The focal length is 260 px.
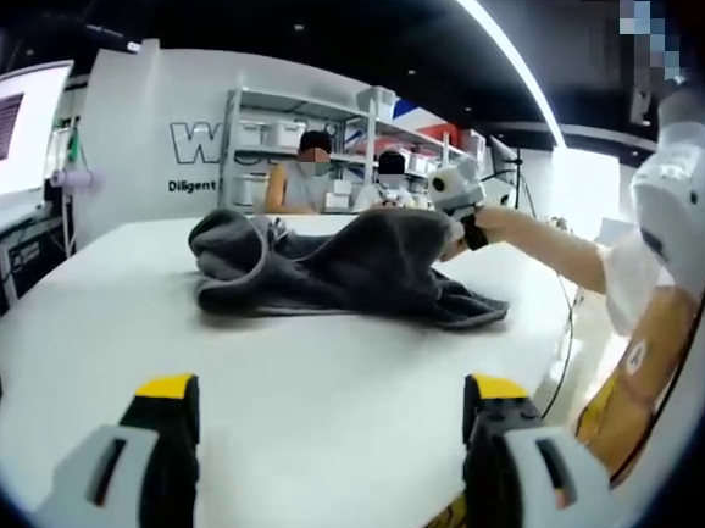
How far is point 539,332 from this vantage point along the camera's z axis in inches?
9.69

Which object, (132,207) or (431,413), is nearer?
(431,413)

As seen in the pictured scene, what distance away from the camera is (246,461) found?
9.5cm

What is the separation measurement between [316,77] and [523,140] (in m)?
4.794

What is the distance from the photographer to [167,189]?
6.471 feet

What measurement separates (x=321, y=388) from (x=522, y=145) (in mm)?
6458

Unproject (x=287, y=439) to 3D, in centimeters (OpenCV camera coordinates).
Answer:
(-3.5, 9.8, 11.5)

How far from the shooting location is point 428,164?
12.116 feet

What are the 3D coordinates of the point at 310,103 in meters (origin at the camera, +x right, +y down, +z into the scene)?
(-0.408, -1.600, 2.178)

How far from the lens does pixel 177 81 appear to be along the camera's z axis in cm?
166.4

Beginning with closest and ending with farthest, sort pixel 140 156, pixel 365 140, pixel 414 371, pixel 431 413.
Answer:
pixel 431 413
pixel 414 371
pixel 140 156
pixel 365 140

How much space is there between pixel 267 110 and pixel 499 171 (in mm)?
2324

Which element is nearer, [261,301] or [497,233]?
[261,301]

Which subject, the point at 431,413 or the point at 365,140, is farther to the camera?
the point at 365,140

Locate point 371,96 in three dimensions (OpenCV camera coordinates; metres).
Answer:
(0.258, -2.142, 2.803)

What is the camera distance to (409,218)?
276 mm

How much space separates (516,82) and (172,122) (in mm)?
4782

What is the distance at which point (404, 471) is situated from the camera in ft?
0.326

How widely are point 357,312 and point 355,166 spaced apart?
294.4 cm

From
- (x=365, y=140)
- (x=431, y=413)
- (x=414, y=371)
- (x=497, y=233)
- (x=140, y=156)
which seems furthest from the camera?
(x=365, y=140)

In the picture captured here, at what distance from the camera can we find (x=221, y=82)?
1.966m

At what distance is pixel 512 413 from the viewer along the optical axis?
0.066 meters

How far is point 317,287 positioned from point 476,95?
5.044 metres
